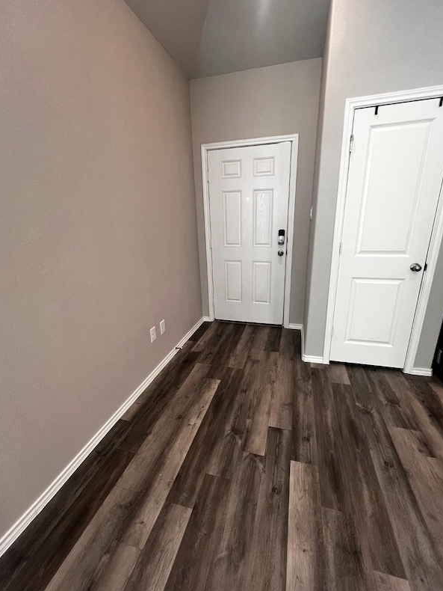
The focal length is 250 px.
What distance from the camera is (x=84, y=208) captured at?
1.39 meters

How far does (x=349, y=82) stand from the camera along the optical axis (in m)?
1.66

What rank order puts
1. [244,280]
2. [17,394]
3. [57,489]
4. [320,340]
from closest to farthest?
[17,394], [57,489], [320,340], [244,280]

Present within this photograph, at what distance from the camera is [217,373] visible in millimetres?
2160

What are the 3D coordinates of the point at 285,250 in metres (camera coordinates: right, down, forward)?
(0.72, -0.50, 2.76)

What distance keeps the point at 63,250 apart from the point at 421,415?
7.94 ft

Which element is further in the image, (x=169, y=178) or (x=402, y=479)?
(x=169, y=178)

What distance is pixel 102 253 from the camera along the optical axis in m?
1.54

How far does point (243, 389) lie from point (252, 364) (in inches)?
13.6

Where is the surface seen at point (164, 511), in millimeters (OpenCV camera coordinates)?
(-266, 1013, 1170)

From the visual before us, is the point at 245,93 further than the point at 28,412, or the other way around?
the point at 245,93

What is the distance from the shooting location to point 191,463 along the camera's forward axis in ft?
4.57

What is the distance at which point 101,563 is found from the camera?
1000mm

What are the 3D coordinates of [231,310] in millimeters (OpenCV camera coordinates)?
(135, 197, 3185)

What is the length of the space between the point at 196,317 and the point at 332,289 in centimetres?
162

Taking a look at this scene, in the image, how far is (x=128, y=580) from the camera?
95cm

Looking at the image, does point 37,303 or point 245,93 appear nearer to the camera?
point 37,303

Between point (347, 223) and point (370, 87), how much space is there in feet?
2.86

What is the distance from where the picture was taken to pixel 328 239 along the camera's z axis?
197 centimetres

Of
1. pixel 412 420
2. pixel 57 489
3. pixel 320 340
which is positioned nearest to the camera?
pixel 57 489

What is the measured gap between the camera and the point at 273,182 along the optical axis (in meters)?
2.63

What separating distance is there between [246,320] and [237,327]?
0.58ft

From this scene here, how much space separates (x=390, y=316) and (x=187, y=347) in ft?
6.18
